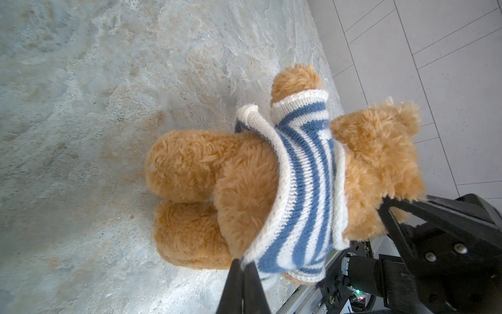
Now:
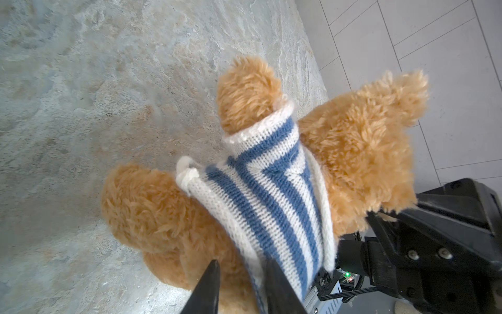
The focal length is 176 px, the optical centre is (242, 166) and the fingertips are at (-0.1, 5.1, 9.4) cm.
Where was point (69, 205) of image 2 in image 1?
[77, 211]
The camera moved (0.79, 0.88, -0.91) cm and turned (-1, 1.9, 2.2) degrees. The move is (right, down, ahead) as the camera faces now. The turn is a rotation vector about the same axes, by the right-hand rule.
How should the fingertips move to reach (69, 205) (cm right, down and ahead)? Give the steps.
Same point in image 1: (77, 211)
Lens distortion: small
Corrected for the turn = (77, 211) rotated by (1, -1.9, -2.2) degrees = (68, 216)
Disparity in y = 216 − 205 = 11 px
Pixels from centre = 216 − 166 = 50 px
Depth = (focal length × move down − pixels from centre × move ahead) / disparity = (176 × 0.88 − 50 × (-0.91)) / 11 = (154.88 − (-45.5)) / 11 = 200.38 / 11 = 18.2 cm
Right of the camera ≈ -18.0 cm
Down from the camera ≈ 3.7 cm
Offset = (right, down, depth) − fingertips = (-18.0, 3.7, 18.2) − (-0.1, 5.1, 9.4) = (-17.9, -1.4, 8.8) cm
Would the fingertips close on that exact spot? no
